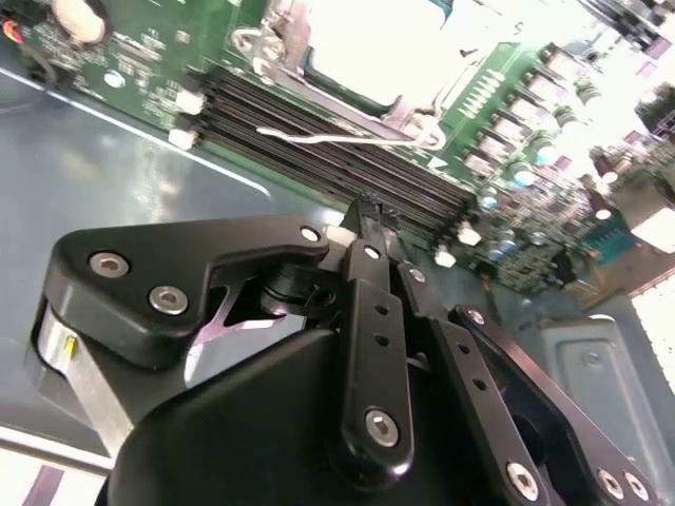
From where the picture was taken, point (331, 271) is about 4.4 in away.
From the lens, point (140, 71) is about 7.5 in away.
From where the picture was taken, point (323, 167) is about 8.4 in away.
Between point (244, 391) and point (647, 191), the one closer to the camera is point (244, 391).
